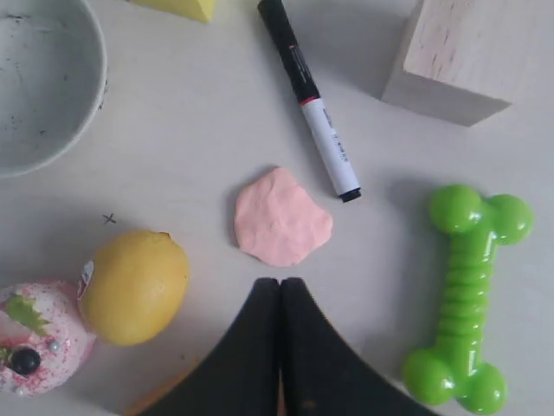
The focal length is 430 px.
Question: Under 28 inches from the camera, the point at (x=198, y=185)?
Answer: Yes

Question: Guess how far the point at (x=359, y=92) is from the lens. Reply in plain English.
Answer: That's 11.6 inches.

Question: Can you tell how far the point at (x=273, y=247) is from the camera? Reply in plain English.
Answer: Roughly 11.1 inches.

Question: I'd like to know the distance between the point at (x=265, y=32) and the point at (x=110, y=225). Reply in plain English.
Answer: approx 6.8 inches

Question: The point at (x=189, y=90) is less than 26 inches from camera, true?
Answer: Yes

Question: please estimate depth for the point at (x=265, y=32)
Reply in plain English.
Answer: 11.9 inches, roughly.

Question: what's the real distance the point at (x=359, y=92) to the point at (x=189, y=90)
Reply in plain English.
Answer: Best guess: 4.7 inches.

